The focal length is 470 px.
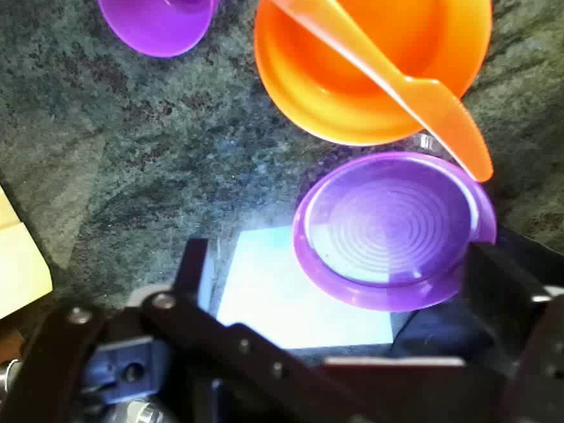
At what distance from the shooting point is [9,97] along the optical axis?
1.410ft

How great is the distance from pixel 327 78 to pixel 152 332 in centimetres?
23.2

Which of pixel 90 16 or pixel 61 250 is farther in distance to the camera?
pixel 61 250

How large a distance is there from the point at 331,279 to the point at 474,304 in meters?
0.347

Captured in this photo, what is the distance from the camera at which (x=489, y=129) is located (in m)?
0.407

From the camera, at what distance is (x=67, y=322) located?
0.331 feet

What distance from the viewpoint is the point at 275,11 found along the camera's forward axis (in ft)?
0.839

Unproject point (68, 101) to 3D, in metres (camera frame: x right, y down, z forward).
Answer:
(-0.200, -0.103, 0.426)

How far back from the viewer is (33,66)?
16.14 inches

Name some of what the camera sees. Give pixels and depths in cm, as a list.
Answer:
- blade [438, 113]: 23.0 cm
- purple cup [163, 20]: 34.9 cm

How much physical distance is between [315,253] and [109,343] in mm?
394

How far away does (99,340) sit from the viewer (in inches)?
3.92

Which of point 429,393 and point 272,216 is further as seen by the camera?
point 272,216

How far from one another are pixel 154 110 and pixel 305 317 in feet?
0.956

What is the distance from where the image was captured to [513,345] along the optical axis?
13.4 centimetres

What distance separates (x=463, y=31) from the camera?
26.3 cm

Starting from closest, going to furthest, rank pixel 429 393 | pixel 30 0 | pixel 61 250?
1. pixel 429 393
2. pixel 30 0
3. pixel 61 250

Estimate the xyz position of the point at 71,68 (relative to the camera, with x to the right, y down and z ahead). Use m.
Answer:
(-0.189, -0.129, 0.408)
